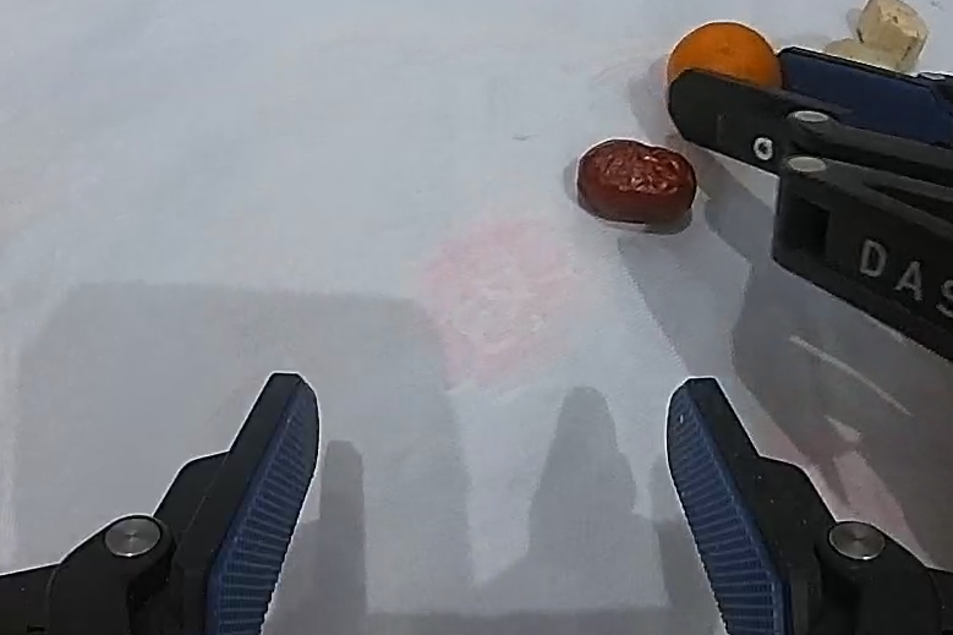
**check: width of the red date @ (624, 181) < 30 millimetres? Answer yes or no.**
yes

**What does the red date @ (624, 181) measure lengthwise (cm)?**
2.8

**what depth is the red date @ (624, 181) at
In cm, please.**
17.6

